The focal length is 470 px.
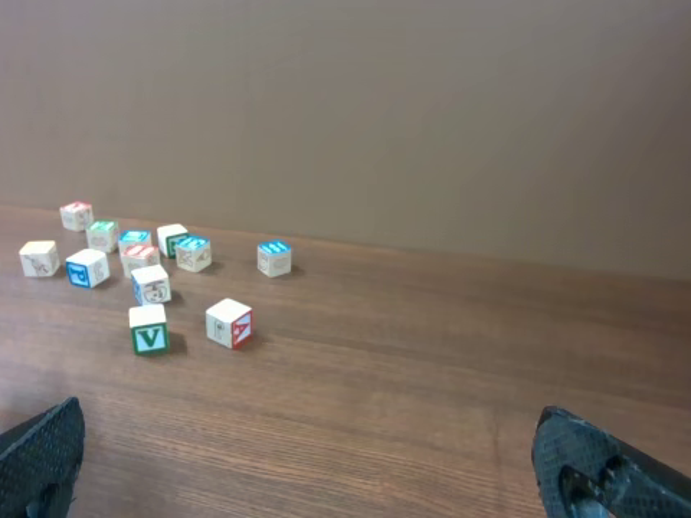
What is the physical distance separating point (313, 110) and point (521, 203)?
273mm

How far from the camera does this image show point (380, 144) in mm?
565

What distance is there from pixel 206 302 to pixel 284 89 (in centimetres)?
26.9

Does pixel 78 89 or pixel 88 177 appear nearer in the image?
pixel 78 89

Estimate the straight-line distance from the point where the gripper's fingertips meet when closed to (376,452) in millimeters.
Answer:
243

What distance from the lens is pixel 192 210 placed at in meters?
0.637

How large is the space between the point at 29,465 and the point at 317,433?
10.66 inches

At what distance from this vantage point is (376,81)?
0.534 metres

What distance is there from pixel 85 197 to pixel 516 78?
0.587 m

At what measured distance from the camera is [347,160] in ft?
1.895

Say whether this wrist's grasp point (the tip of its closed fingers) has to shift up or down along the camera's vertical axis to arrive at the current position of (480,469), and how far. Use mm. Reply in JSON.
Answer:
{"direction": "down", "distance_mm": 104}

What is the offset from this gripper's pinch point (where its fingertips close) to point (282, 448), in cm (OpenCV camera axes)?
(-3.5, 9.3, 21.7)

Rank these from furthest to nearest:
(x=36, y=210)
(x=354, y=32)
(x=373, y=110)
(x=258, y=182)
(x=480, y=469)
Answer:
(x=36, y=210) → (x=258, y=182) → (x=373, y=110) → (x=354, y=32) → (x=480, y=469)

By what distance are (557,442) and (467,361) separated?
336 millimetres

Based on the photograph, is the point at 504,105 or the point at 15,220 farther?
the point at 15,220

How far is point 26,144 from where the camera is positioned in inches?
24.56

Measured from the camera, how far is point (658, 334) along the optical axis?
47.9 centimetres

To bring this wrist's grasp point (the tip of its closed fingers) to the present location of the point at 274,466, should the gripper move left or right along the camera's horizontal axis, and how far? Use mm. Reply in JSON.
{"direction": "left", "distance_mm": 39}

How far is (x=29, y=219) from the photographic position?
61.2 centimetres

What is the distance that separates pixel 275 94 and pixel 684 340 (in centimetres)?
50.0

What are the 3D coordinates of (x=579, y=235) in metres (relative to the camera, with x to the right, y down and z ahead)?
(0.280, -0.029, 0.583)

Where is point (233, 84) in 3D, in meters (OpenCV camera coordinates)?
(-0.136, -0.212, 0.555)

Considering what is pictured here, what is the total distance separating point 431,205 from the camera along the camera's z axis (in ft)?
1.934

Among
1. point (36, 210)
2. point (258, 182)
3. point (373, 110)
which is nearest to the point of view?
point (373, 110)

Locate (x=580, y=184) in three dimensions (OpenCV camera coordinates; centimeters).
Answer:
(26.9, -8.5, 55.7)

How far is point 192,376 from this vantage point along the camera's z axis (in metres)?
0.365

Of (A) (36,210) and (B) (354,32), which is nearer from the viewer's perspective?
(B) (354,32)
